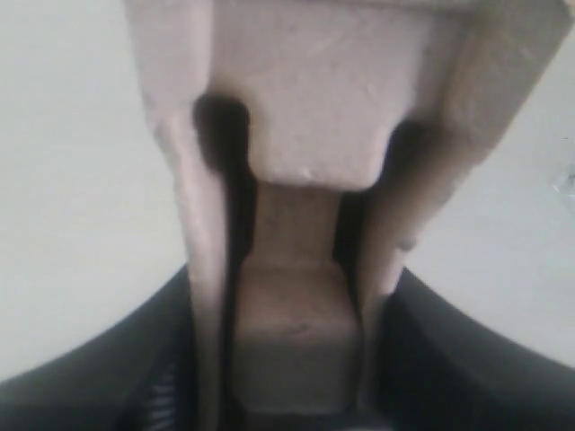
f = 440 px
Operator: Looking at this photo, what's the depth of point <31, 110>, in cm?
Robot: Maybe 34.9 centimeters.
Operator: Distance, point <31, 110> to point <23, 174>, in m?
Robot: Looks like 0.050 meters.
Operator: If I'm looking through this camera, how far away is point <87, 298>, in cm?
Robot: That's 35.4 centimeters.
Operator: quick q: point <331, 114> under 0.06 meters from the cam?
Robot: No.
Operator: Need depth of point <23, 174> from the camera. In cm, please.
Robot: Approximately 34.9 centimeters.
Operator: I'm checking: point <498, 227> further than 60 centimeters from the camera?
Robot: No.
